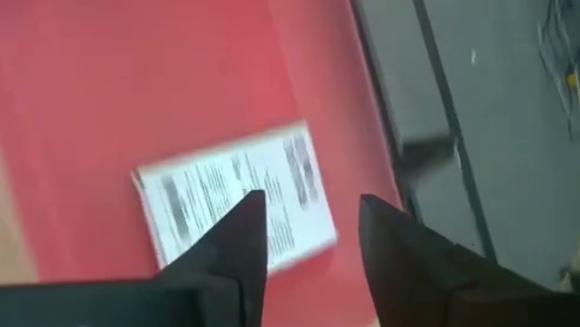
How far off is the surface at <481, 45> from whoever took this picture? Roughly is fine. 73 inches.
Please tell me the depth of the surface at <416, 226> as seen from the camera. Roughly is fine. 3 inches.
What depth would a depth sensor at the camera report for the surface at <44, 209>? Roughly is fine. 8 inches.
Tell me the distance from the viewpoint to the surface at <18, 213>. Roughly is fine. 7 inches.
